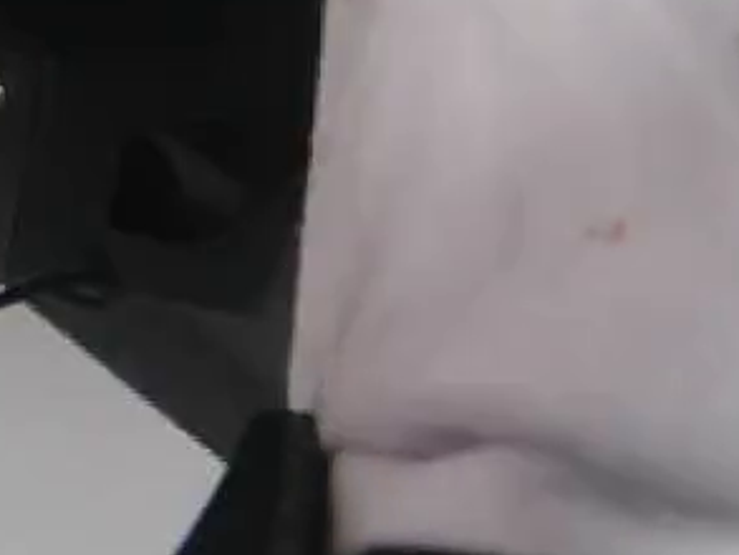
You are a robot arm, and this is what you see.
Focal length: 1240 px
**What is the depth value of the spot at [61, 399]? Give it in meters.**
The spot at [61, 399] sits about 0.459 m away.

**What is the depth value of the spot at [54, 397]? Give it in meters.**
The spot at [54, 397] sits about 0.459 m away.

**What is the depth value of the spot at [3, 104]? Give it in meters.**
The spot at [3, 104] sits about 0.250 m away.

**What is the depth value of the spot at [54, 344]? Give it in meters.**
The spot at [54, 344] sits about 0.471 m away.

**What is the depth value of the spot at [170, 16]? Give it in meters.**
The spot at [170, 16] sits about 0.273 m away.

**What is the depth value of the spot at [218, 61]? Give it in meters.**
The spot at [218, 61] sits about 0.284 m away.

